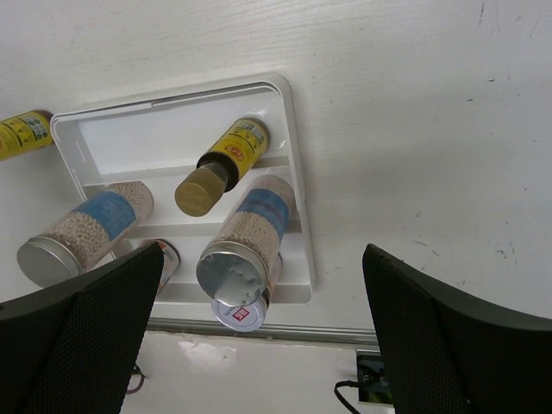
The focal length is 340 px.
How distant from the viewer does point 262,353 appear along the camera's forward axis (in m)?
0.54

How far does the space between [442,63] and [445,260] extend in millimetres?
216

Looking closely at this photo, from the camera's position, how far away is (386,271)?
4.56 inches

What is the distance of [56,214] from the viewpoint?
0.50 m

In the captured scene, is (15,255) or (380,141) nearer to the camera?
(380,141)

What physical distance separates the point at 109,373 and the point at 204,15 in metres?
0.33

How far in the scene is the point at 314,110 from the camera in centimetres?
34.5

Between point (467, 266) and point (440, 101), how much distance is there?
0.20m

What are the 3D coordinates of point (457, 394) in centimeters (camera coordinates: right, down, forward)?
(4.0, 4.0, 7.3)

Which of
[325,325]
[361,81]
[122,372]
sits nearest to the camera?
[122,372]

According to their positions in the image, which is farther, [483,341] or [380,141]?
[380,141]

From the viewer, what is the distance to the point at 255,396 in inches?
23.58

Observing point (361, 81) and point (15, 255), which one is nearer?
point (361, 81)

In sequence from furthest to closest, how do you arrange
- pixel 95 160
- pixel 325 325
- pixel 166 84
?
pixel 325 325
pixel 95 160
pixel 166 84

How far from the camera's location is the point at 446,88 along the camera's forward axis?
1.012ft

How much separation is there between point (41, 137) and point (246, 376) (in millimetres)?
472

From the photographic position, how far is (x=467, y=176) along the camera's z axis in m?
0.34

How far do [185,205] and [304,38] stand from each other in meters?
0.20

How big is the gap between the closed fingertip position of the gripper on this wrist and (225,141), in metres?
0.17

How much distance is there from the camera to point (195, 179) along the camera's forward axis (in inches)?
9.36

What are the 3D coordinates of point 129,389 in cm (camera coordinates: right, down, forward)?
(-30.1, 36.4, 68.6)

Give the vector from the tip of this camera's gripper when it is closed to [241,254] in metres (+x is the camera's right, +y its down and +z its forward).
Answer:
(-0.021, 0.016, 0.112)

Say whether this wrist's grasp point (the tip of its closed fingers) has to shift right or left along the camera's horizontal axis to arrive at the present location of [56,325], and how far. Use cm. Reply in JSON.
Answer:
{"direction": "left", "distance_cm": 4.5}

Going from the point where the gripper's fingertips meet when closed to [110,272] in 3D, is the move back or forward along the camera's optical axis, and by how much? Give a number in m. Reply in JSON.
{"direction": "back", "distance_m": 0.044}

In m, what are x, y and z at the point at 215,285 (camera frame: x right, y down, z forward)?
(-0.050, 0.060, 0.276)

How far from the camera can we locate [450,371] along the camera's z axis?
7.4 centimetres

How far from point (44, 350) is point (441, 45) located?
344 mm
